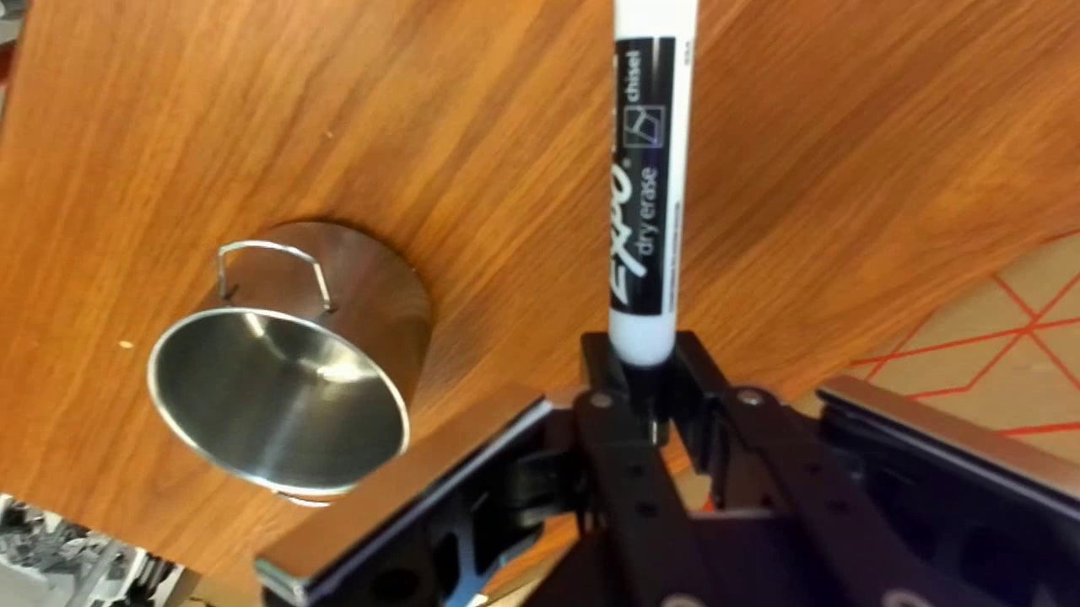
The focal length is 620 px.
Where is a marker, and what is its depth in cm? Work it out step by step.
Pixel: (658, 213)
Edges: (611, 182), (684, 183)
Size in the image = sqrt((684 - 611)^2 + (183 - 182)^2) = 73 px
Physical size: about 1.6 cm
Distance = focal length * physical size / size in the image = 620 * 1.6 / 73 = 13.6 cm
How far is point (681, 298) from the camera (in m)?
0.267
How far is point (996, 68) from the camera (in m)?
0.202
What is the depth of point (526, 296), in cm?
27.1
